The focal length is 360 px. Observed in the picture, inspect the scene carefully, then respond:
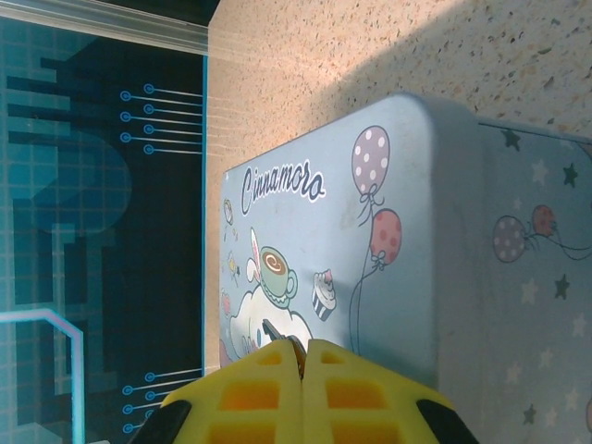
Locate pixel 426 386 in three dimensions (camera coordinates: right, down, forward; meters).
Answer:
(0.025, 0.032, 0.071)

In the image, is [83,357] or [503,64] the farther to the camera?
[83,357]

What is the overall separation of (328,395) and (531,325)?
53 mm

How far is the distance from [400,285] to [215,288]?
20.72 inches

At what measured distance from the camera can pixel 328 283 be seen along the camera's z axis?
0.10 meters

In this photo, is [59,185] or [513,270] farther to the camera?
[59,185]

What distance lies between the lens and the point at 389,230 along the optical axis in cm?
8.1

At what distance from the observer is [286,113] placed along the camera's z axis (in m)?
0.32

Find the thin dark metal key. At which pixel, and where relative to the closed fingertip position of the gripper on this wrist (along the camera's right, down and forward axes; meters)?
(275, 332), offset (-0.010, 0.005, 0.041)

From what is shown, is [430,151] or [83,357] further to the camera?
[83,357]

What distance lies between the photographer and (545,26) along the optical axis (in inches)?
4.87

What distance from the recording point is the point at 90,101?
618 millimetres

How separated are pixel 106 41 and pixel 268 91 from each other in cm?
44.3

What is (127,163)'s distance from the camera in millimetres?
649

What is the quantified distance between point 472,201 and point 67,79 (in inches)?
28.22

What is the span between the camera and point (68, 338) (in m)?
0.62

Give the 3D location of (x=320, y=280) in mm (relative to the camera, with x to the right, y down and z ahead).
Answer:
(7, 16, 106)

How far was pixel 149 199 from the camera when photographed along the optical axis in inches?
26.31
